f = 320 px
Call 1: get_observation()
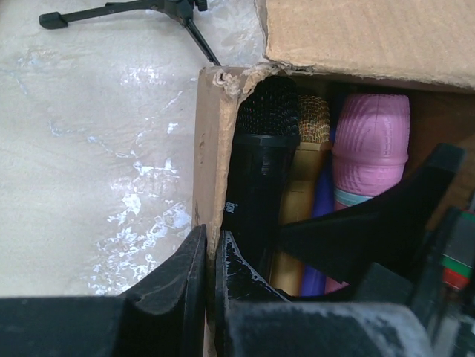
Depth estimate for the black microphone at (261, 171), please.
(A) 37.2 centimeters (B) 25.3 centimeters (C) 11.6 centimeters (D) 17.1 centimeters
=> D
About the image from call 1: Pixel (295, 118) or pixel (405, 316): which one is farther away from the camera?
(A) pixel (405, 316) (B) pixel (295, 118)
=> B
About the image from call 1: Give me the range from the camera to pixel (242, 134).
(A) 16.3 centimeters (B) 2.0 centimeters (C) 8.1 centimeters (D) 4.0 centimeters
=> A
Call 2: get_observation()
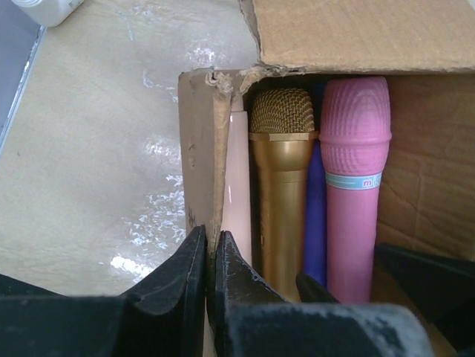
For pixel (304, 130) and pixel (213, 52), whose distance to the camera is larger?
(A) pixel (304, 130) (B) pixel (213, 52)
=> B
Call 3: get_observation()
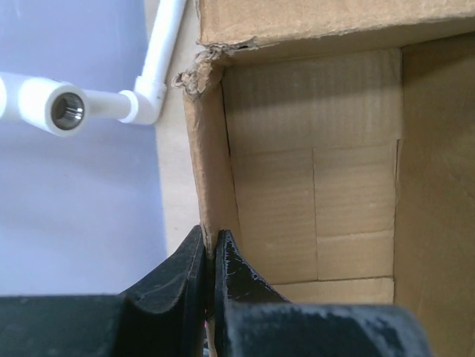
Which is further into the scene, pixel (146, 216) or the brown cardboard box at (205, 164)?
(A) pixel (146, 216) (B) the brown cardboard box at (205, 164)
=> A
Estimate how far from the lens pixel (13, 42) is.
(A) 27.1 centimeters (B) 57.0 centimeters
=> A
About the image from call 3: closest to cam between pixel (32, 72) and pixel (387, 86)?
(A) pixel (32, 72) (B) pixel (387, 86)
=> B
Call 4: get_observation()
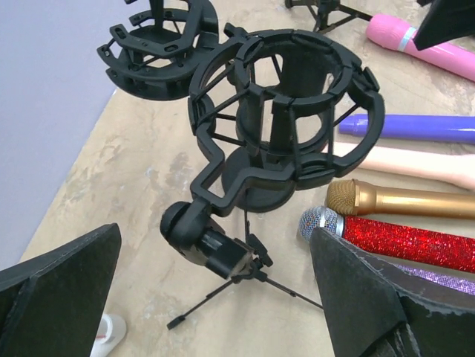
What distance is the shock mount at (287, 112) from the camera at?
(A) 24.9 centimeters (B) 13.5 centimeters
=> B
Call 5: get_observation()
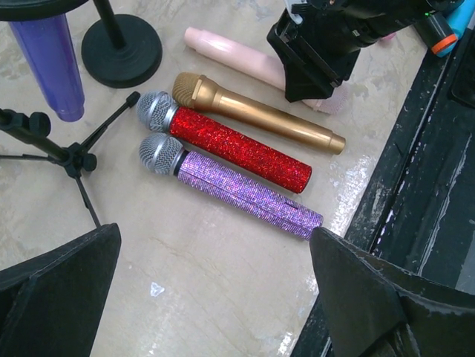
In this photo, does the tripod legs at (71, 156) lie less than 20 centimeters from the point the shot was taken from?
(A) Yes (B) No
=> B
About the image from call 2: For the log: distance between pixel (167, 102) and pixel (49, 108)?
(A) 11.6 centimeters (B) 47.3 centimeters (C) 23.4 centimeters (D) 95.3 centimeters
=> A
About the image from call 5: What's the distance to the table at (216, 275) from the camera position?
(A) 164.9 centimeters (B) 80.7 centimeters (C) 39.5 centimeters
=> C
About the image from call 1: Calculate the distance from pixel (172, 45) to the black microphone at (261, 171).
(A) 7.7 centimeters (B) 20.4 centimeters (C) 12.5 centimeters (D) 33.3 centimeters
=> B
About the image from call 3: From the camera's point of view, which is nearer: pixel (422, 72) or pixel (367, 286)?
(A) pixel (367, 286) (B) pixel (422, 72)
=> B
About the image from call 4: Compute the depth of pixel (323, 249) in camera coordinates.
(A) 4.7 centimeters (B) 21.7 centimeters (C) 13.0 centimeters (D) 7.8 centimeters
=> C
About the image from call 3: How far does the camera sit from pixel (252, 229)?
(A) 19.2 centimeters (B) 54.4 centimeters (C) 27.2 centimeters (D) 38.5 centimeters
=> C
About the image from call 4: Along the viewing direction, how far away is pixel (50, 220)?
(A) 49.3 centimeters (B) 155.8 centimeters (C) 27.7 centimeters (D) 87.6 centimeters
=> A
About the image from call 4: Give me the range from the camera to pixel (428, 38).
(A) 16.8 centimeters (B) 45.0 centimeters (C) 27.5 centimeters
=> C
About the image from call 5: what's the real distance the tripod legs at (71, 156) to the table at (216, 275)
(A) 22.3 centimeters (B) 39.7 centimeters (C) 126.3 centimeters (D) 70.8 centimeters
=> A
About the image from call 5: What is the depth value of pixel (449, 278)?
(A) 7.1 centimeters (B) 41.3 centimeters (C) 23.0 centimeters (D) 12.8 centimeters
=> B
